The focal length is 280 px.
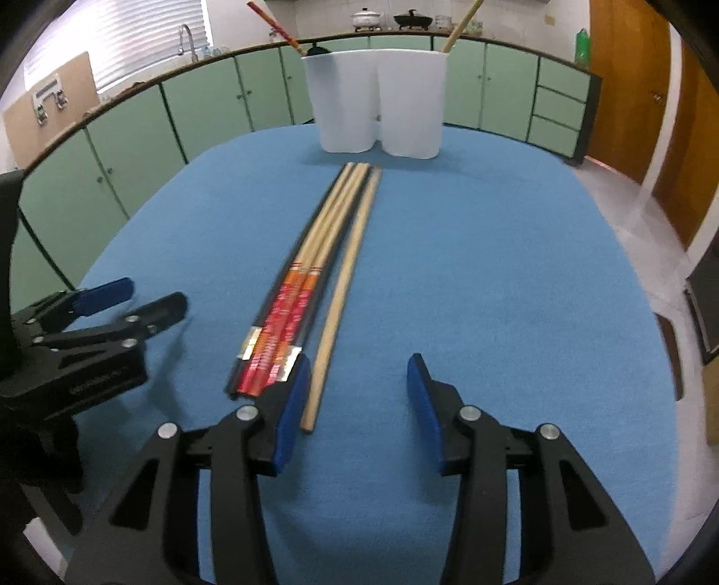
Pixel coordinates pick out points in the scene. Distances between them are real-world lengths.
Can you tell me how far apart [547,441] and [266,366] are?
124 mm

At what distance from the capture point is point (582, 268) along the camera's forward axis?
160 millimetres

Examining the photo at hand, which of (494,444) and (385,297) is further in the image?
(385,297)

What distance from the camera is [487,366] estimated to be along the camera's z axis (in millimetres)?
125

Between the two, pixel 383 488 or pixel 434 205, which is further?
pixel 434 205

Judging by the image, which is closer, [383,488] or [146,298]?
[383,488]

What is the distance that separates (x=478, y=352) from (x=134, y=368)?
0.532 feet

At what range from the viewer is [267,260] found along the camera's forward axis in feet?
0.602

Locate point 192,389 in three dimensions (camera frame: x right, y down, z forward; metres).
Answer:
(-0.093, 0.052, 0.126)

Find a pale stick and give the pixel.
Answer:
(462, 22)

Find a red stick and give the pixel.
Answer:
[275,22]

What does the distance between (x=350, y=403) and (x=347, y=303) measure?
2.27 inches

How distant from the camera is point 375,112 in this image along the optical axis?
250 mm

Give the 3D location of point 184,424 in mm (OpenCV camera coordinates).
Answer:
(-93, 69, 112)

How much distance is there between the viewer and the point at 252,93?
125.8cm

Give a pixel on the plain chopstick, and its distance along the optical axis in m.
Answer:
[340, 287], 0.160 m

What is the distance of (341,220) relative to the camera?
0.650 ft

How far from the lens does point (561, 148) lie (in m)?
1.365

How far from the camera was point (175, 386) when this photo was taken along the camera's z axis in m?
0.126

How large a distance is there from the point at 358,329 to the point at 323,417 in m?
0.050
